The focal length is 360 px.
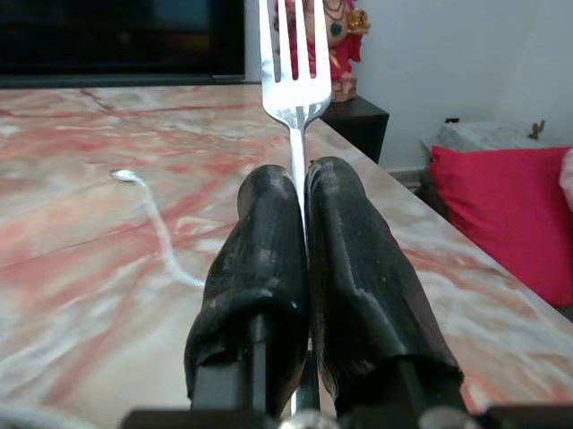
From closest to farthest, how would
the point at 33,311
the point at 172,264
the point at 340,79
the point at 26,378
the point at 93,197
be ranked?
the point at 26,378
the point at 33,311
the point at 172,264
the point at 93,197
the point at 340,79

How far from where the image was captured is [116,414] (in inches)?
7.67

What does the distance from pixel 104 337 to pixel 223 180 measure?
0.22m

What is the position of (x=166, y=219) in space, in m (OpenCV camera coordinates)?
(-0.113, 0.006, 0.343)

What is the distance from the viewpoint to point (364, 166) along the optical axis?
48.3cm

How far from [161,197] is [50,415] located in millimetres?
235

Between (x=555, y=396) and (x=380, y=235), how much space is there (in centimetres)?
23.9

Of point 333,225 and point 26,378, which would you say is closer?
point 333,225

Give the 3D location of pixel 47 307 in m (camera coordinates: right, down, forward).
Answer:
(-0.164, 0.066, 0.249)

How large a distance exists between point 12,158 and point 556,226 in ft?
3.19

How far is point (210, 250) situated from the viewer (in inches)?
12.22

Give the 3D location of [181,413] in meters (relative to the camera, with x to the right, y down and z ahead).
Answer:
(-0.015, 0.028, 0.051)

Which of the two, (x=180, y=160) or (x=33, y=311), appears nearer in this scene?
(x=33, y=311)

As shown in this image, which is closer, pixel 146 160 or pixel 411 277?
pixel 411 277

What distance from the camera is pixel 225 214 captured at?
35.8 cm

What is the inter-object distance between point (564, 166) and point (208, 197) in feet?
2.58

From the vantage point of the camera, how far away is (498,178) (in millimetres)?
805

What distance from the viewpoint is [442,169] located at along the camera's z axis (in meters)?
0.82

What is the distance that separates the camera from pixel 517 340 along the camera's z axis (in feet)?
0.85

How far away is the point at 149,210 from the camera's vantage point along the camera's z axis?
35.4 centimetres

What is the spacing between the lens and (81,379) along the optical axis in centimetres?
20.9

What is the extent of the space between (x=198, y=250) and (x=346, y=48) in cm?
113.6

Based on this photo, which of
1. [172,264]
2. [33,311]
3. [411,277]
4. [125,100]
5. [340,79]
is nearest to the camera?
[411,277]
